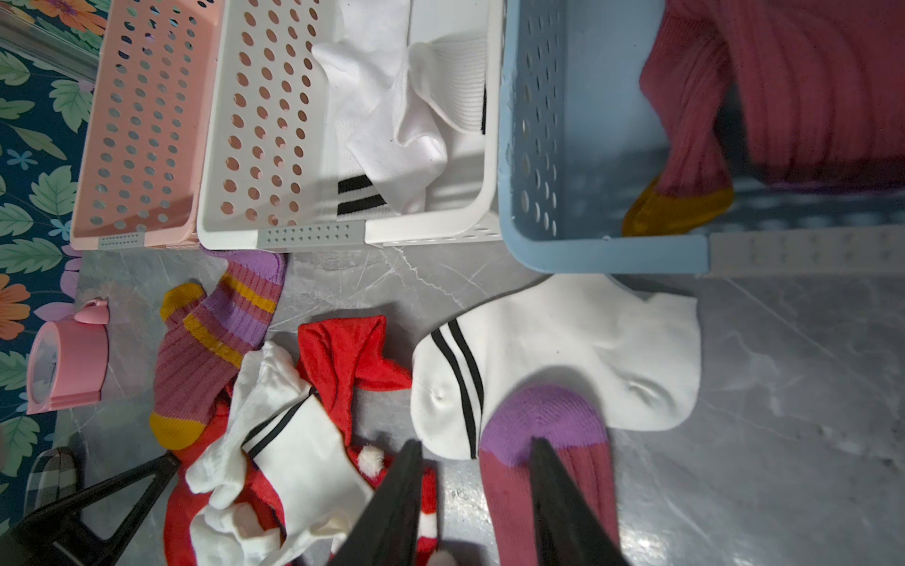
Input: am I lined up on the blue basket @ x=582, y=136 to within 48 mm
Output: no
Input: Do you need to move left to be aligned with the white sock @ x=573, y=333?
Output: no
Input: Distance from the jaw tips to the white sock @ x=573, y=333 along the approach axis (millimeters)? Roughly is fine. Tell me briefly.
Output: Roughly 88 mm ahead of the tips.
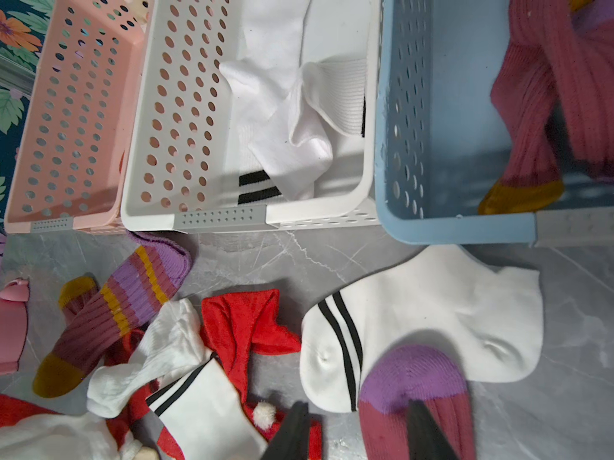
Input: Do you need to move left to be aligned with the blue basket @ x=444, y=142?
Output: no
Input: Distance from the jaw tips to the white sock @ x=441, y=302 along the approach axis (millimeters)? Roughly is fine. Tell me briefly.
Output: Roughly 101 mm ahead of the tips.
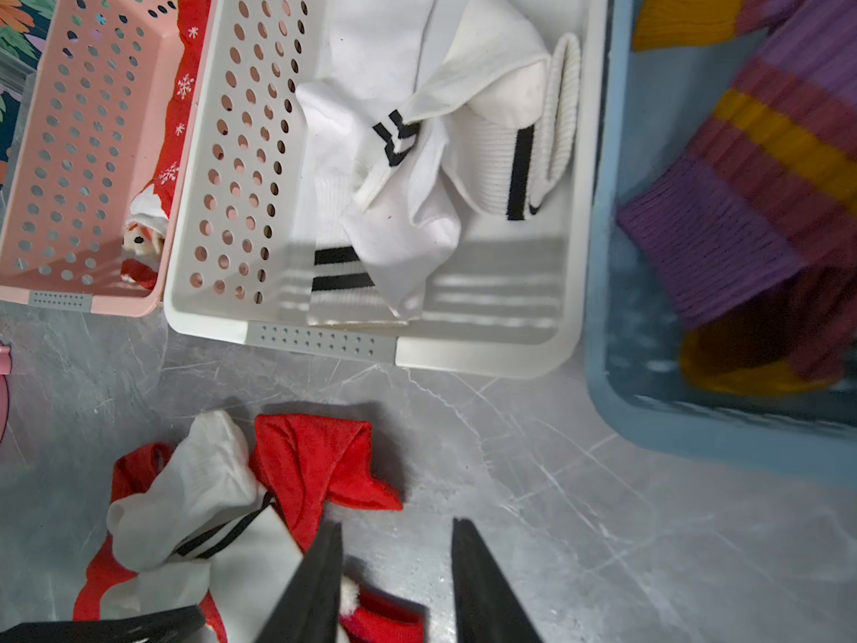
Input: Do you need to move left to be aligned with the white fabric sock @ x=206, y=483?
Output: yes
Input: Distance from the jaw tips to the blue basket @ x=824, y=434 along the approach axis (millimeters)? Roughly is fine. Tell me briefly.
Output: Roughly 13 mm ahead of the tips.
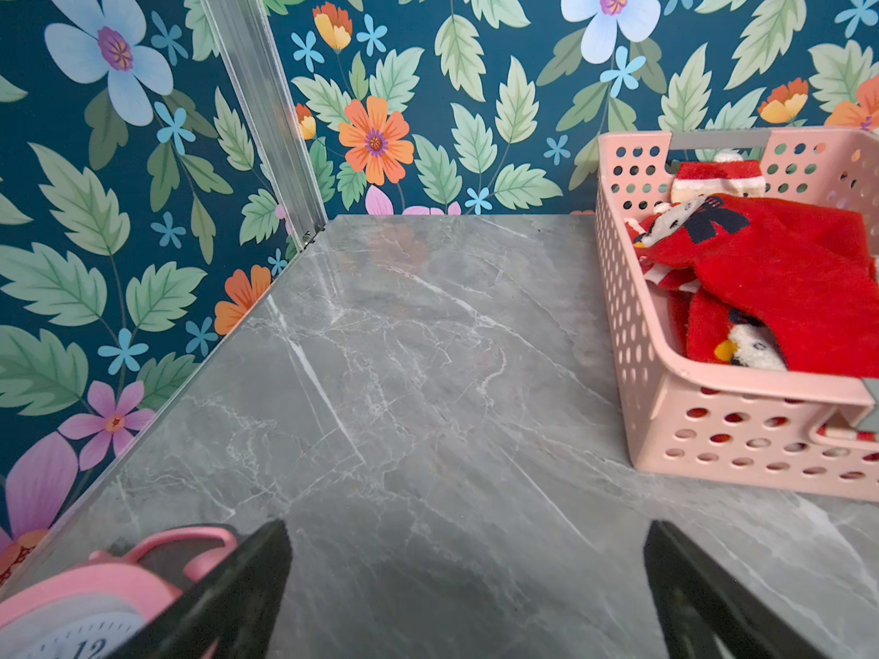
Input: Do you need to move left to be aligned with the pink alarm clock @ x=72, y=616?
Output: yes
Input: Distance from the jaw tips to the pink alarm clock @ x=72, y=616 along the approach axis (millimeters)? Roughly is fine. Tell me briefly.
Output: Roughly 13 mm ahead of the tips.
